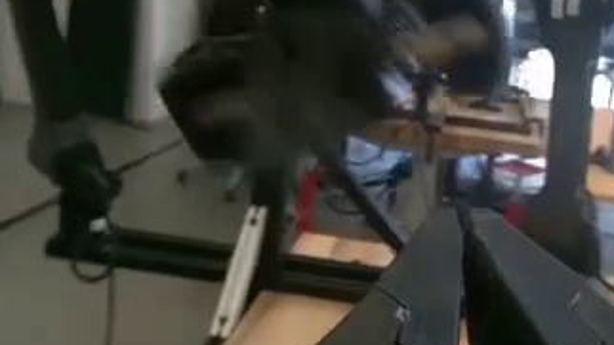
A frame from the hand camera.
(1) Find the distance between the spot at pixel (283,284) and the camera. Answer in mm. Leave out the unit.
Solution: 788
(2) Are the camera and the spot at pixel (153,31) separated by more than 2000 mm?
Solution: Yes
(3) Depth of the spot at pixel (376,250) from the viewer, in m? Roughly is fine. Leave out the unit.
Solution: 0.89
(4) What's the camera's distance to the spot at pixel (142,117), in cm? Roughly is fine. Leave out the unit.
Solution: 421
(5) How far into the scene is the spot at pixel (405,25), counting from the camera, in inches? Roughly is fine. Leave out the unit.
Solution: 11
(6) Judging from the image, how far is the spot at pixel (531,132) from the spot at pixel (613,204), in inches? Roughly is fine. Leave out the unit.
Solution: 16
